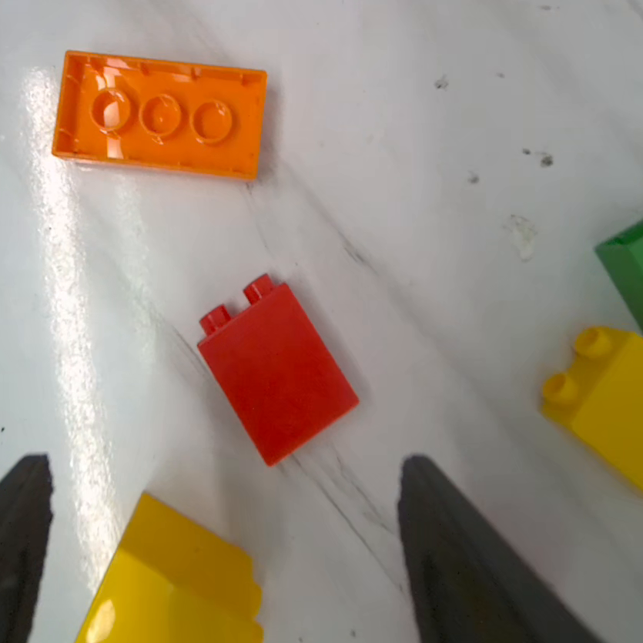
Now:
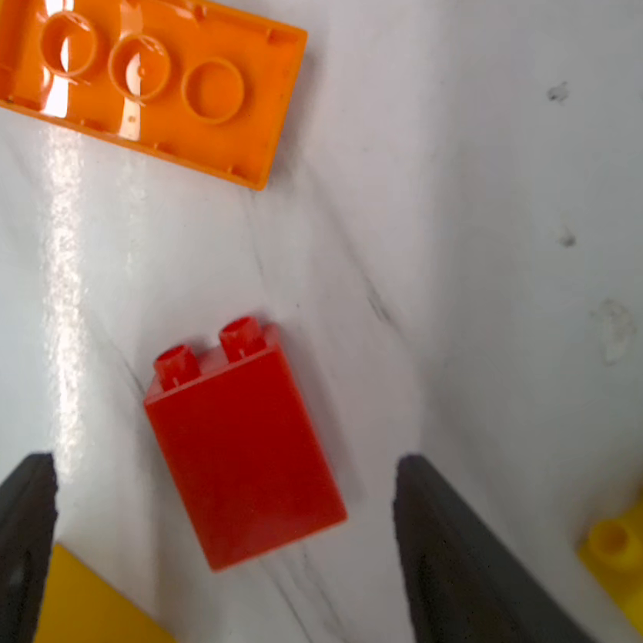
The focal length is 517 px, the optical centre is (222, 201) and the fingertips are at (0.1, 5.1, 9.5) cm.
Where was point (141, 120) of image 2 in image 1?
[166, 149]
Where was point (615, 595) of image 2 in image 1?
[563, 422]
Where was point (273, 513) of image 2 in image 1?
[305, 411]
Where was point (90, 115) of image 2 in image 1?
[131, 152]
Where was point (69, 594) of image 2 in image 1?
[156, 528]
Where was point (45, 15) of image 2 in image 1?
[92, 93]
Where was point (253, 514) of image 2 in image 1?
[290, 414]
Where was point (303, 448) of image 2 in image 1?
[317, 355]
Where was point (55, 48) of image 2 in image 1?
[101, 114]
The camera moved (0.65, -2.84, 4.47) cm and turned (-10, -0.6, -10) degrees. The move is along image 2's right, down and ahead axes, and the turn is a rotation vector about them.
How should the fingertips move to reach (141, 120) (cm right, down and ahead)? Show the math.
In image 1: (166, 149)
Lens distortion: small
Without the rotation = (166, 149) rotated by (10, 0.6, 10) degrees = (188, 47)
Shift in y = 47 - 120 = -73 px
Pixels from centre = 47 - 201 = -154 px
Depth = (focal length * move down - pixels from centre * move ahead) / shift = (517 * (-2.84) - (-154) * 4.47) / (-73) = (-1468.28 - (-688.38)) / (-73) = -779.9 / (-73) = 10.7 cm
Right of the camera = (x - centre x) * depth / focal length = (141 - 222) * 10.7 / 517 = -1.7 cm
Down from the camera = (y - centre y) * depth / focal length = (120 - 201) * 10.7 / 517 = -1.7 cm
From the fingertips = (right, down, depth) - fingertips = (-1.7, -1.7, 10.7) - (0.1, 5.1, 9.5) = (-1.8, -6.8, 1.2) cm
Would closing now pinch that exact spot? no
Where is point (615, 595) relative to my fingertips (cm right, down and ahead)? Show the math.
In image 1: (563, 422)
Lens distortion: small
Without the rotation = (563, 422) rotated by (10, 0.6, 10) degrees = (515, 375)
Shift in y = 375 - 595 = -220 px
Pixels from centre = 375 - 201 = 174 px
Depth = (focal length * move down - pixels from centre * move ahead) / shift = (517 * (-2.84) - 174 * 4.47) / (-220) = (-1468.28 - 777.78) / (-220) = -2246.06 / (-220) = 10.2 cm
Right of the camera ≈ 7.8 cm
Down from the camera ≈ 7.3 cm
From the fingertips = (right, down, depth) - fingertips = (7.8, 7.3, 10.2) - (0.1, 5.1, 9.5) = (7.7, 2.2, 0.7) cm
Would closing now pinch that exact spot? no
